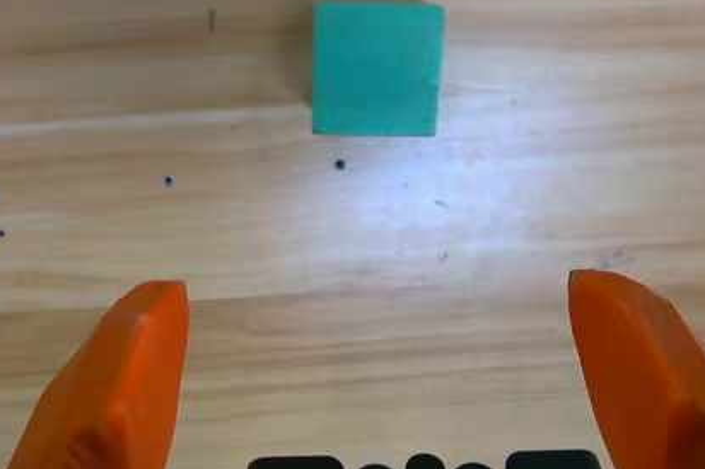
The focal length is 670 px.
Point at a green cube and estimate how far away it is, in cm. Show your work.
Location: (376, 52)
Opposite edges: (378, 4), (378, 135)
Apparent size = 135 - 4 = 131 px
Physical size ≈ 4.0 cm
Distance = focal length × physical size / apparent size = 670 × 4.0 / 131 = 20.5 cm
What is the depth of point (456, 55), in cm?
24.8
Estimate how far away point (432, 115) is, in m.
0.21
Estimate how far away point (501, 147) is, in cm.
26.3
